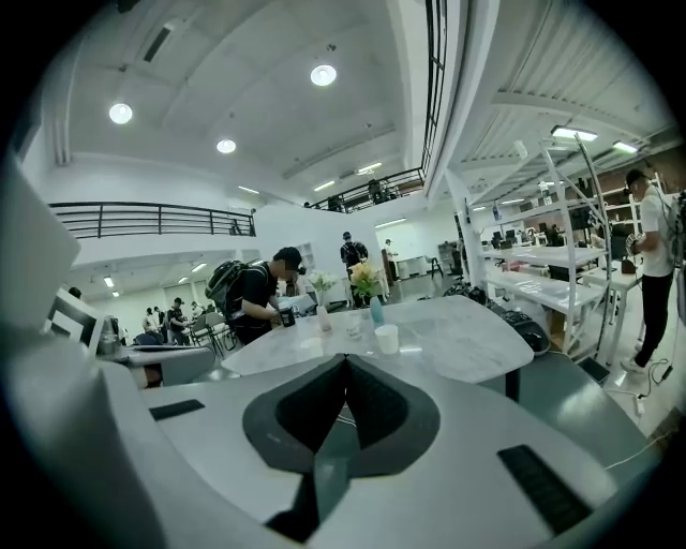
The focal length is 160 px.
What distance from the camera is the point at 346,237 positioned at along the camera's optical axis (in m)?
3.723

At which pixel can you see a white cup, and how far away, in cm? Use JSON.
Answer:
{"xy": [387, 339], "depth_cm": 45.7}

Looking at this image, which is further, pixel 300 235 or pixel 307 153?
pixel 307 153

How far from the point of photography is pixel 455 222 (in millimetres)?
4788

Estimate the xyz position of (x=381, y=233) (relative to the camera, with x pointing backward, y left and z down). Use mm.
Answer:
(-5407, -1185, -1510)

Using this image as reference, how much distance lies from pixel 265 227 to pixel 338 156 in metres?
3.958

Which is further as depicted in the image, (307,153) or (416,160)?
(307,153)

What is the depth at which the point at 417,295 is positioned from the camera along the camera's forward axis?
3495 mm

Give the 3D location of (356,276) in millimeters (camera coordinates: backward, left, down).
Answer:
(-766, -46, -4)

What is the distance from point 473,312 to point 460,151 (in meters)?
2.910

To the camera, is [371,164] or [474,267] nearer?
[474,267]

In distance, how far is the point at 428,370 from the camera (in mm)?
348

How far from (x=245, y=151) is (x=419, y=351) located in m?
6.471

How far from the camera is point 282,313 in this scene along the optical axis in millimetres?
988

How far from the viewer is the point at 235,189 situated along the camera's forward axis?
4.473 metres

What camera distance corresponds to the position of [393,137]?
4652 millimetres

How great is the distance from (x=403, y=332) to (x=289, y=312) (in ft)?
2.386

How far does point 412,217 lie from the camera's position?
5097 mm
